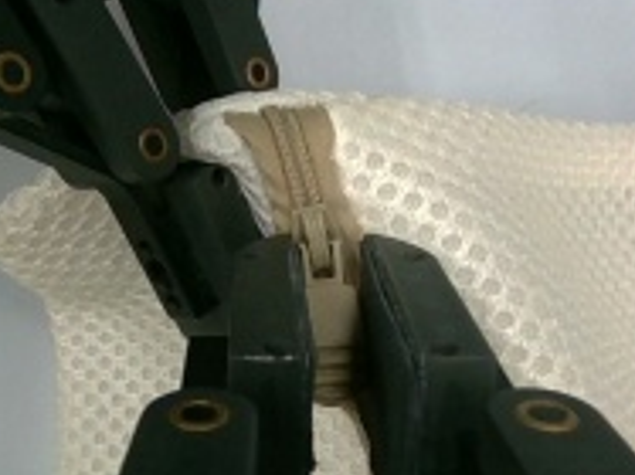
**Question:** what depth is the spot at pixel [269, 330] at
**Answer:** approximately 7.7 cm

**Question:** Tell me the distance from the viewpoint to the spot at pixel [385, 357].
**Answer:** approximately 8.2 cm

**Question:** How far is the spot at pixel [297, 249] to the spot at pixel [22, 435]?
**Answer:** approximately 9.9 cm

